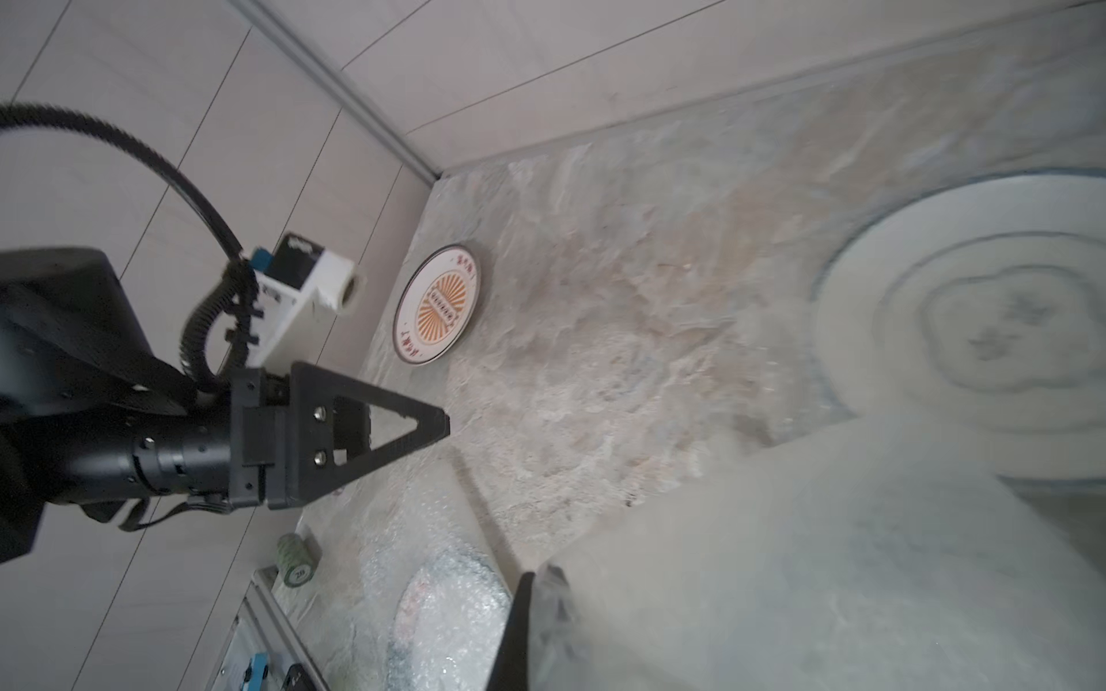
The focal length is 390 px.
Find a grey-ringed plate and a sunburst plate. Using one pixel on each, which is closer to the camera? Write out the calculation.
Grey-ringed plate: pixel (958, 334), depth ≈ 24.0 cm
Sunburst plate: pixel (439, 306), depth ≈ 57.7 cm
Depths: 24.0 < 57.7
Closer: grey-ringed plate
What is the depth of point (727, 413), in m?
0.30
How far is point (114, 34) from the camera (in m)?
0.47
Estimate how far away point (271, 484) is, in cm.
20.4
